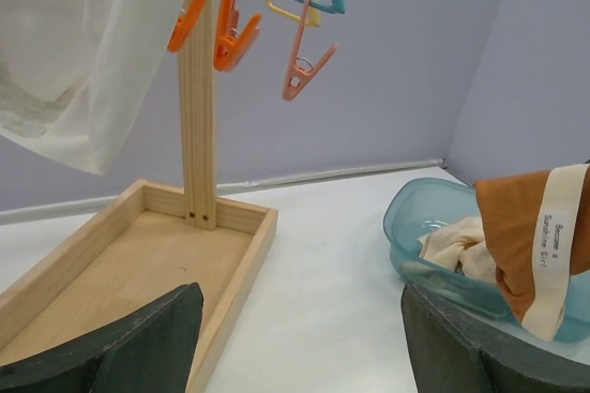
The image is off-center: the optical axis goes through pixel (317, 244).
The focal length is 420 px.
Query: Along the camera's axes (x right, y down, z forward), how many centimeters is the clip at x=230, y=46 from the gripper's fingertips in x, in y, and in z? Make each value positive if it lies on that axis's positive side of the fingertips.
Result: -6.7, -18.1, 19.8
